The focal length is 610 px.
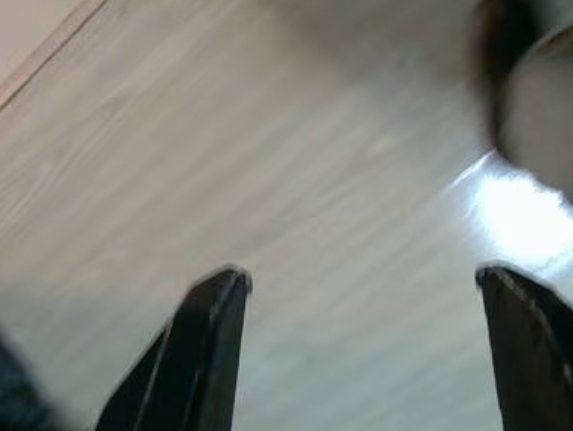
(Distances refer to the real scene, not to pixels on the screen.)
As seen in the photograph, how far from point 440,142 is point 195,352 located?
1.856ft

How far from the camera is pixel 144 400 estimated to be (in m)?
0.075

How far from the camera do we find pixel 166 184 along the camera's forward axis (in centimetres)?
67.9

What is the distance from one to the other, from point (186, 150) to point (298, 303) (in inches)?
8.21

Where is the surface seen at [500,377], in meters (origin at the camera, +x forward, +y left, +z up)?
(0.101, -0.036, -0.027)

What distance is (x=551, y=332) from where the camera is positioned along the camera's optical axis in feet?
0.265

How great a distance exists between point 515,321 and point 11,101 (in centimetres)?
70.1

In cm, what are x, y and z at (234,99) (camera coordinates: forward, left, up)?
(64.2, 5.5, 12.3)

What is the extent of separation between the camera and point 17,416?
31.72 inches

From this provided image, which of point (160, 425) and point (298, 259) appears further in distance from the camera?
point (298, 259)

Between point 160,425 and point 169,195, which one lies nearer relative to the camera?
point 160,425

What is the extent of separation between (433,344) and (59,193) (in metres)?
0.452

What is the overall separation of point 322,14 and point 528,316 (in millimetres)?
561

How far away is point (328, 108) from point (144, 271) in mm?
283

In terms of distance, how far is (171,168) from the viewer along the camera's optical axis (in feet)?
2.211

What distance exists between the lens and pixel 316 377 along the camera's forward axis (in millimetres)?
701

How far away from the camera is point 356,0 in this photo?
0.594 meters

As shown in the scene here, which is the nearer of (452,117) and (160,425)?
(160,425)

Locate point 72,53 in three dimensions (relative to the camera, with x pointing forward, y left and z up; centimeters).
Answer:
(66.0, 23.0, 17.5)

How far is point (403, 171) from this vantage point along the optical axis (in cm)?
62.8

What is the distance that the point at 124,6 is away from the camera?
0.637 meters
